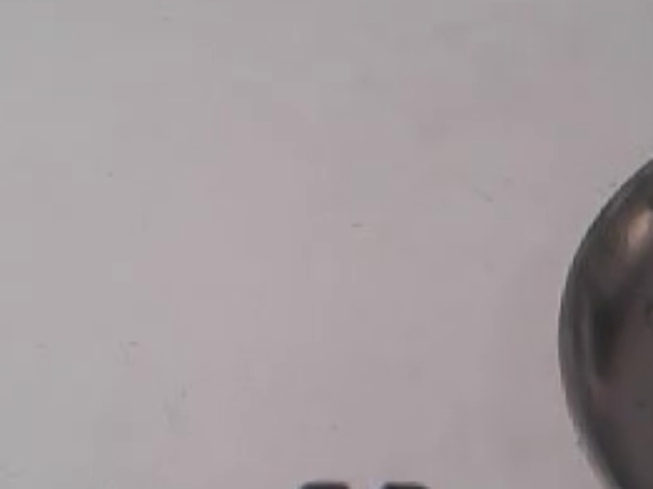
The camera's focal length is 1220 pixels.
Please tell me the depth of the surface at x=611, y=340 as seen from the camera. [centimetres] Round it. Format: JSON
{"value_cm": 34}

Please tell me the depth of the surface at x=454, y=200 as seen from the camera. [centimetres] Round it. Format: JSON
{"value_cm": 42}

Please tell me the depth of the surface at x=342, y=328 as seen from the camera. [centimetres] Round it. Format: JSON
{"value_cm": 37}

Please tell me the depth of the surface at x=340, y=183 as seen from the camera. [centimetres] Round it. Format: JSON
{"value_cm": 44}

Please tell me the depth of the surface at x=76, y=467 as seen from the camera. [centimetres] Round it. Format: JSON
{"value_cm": 34}

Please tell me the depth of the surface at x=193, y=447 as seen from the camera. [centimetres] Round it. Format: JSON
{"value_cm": 34}

